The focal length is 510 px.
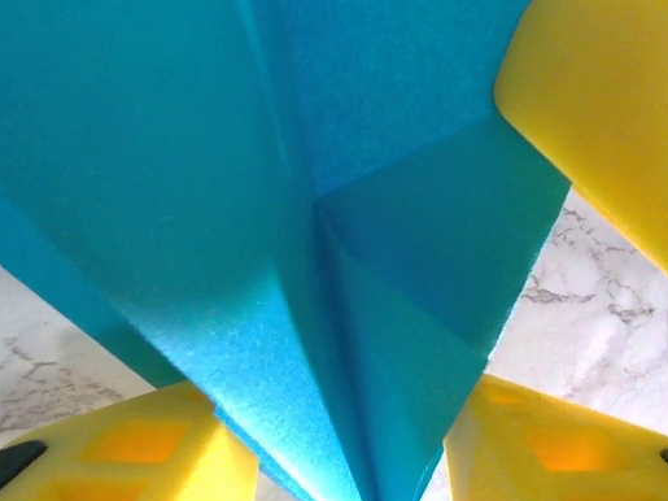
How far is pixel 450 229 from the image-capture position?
7.3 centimetres

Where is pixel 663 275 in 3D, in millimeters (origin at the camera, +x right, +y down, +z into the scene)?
(116, 9, 175)

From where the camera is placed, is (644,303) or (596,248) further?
(644,303)

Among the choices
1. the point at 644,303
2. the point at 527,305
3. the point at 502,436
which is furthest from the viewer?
the point at 644,303

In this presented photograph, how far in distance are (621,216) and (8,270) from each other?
0.267ft

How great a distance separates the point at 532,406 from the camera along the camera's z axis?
7.4 cm

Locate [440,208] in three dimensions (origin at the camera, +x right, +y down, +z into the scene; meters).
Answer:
(0.015, -0.006, 0.073)

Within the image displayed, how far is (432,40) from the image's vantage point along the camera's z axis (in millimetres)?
70

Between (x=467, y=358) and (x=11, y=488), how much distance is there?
0.059 meters

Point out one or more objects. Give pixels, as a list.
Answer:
- paper [324, 187]

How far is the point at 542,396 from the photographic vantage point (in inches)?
3.07

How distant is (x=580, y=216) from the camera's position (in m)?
0.143

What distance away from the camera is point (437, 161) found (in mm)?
73

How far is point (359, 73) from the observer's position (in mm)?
72

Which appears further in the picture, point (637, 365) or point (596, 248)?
point (637, 365)

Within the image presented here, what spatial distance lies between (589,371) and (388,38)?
13.9 centimetres

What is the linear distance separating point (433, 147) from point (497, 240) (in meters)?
0.016

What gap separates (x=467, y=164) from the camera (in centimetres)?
7.2
